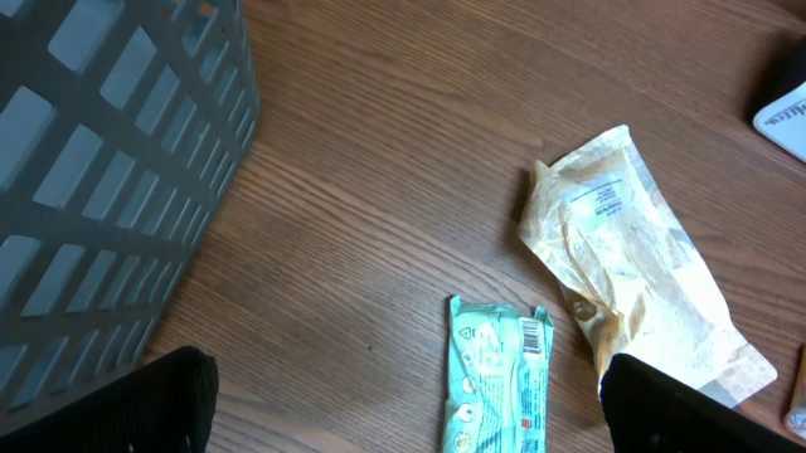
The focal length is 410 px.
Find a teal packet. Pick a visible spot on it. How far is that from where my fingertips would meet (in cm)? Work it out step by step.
Where the fingertips would meet: pixel (400, 372), depth ≈ 9.5 cm
Teal packet: pixel (499, 347), depth ≈ 29.5 cm
Forward = object depth - fingertip depth = 29.5 - 9.5 = 20.0 cm
Right of the fingertips ≈ 6.9 cm
Down from the fingertips ≈ 5.3 cm
Total distance = √(forward² + right² + down²) = √(20.0² + 6.9² + 5.3²) = 21.8 cm
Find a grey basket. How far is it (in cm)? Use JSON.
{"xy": [130, 101], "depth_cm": 14.1}
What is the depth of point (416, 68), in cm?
35.3
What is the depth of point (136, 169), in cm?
16.3
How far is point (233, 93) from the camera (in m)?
0.229
